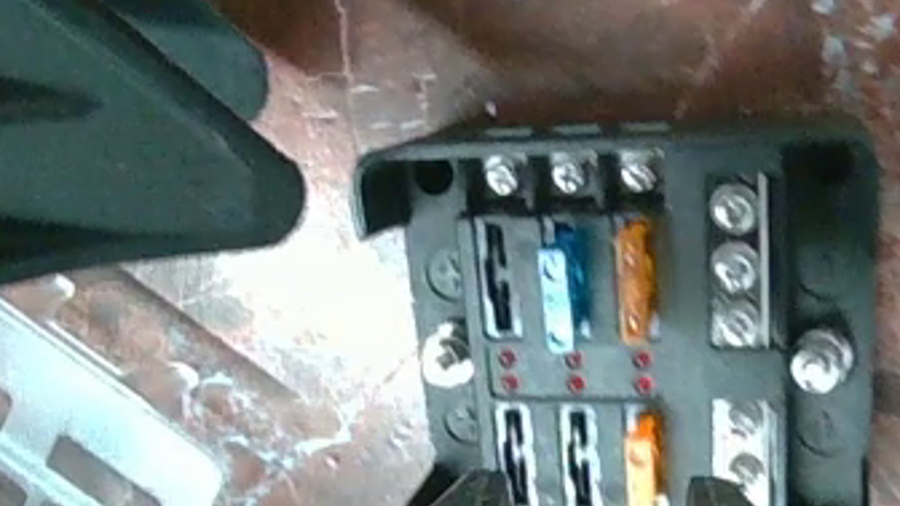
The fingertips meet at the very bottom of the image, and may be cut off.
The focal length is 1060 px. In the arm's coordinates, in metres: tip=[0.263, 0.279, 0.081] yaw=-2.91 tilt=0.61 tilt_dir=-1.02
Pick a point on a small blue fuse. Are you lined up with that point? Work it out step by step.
Small blue fuse: at (563, 255)
Going straight down, the gripper lands at: (622, 397)
Error right in the picture ≈ -0.010 m
Error up in the picture ≈ 0.026 m
Picture right, in the arm's axes = (cos(yaw), sin(yaw)) = (cos(-2.91), sin(-2.91)) = (-0.973, -0.230)
Picture up, in the arm's axes = (-sin(yaw), cos(yaw)) = (0.230, -0.973)
Move = error right · picture right + error up · picture up = -0.010 · (-0.973, -0.230) + 0.026 · (0.230, -0.973) = (0.016, -0.023) m
New position = tip + move = (0.263, 0.279) + (0.016, -0.023) = (0.279, 0.256) m
Length of the move = √(0.016² + (-0.023)²) = 0.028 m
Lined up (within 0.02 m)? 0.028 ≥ 0.02, so no
